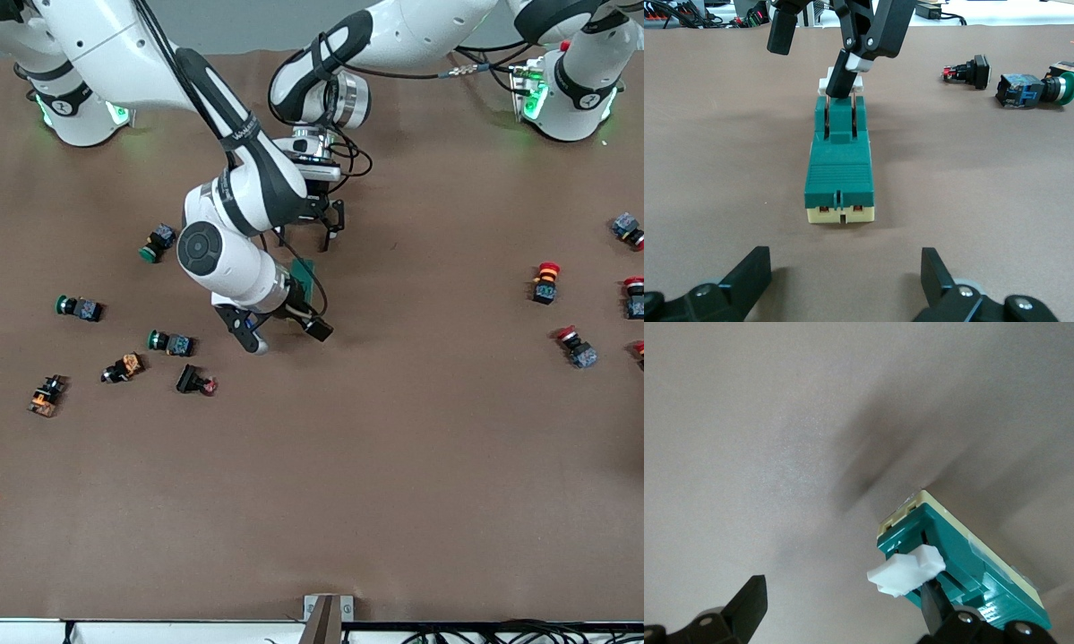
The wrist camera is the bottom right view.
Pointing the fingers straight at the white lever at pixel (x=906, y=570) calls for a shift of 34 mm to the right and 19 mm up.
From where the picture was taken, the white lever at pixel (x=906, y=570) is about 133 mm away.
